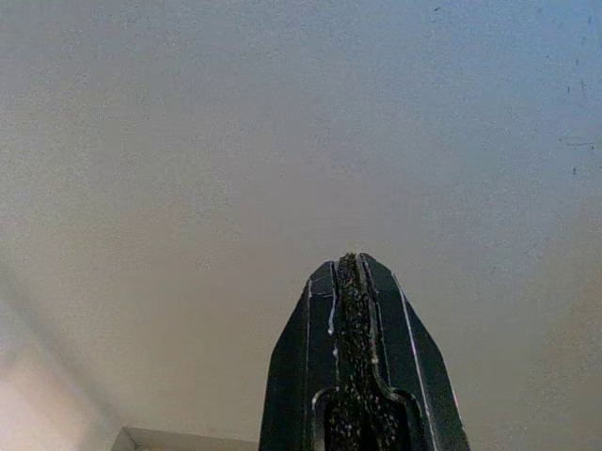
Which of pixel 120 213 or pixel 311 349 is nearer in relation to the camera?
pixel 311 349

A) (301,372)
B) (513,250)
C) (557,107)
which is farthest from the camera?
(513,250)

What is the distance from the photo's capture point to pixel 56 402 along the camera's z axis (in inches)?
29.83

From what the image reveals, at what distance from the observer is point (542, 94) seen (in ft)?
0.839

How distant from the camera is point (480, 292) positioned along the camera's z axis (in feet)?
1.226

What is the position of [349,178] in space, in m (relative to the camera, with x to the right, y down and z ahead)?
(0.038, -0.041, 0.317)

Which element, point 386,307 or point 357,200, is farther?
point 357,200

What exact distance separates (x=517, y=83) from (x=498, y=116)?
0.080 ft

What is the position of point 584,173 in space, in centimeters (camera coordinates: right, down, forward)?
(21.0, -4.1, 28.5)

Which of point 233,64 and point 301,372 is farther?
point 233,64

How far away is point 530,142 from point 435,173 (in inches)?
2.72

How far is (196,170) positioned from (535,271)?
31.8cm

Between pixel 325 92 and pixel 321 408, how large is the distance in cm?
24.9

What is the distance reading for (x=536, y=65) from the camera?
24.6cm

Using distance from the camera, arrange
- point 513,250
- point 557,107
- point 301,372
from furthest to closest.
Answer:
point 513,250 > point 557,107 > point 301,372

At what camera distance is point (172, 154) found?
0.331 m

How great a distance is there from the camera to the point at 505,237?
330mm

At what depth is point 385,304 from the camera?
82 mm

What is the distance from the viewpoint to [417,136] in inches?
11.30

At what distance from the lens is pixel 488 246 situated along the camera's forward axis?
338 mm

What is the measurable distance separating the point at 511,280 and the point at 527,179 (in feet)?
0.358

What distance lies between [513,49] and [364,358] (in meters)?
0.253

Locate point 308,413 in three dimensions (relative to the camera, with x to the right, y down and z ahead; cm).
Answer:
(0.1, 3.1, 6.4)
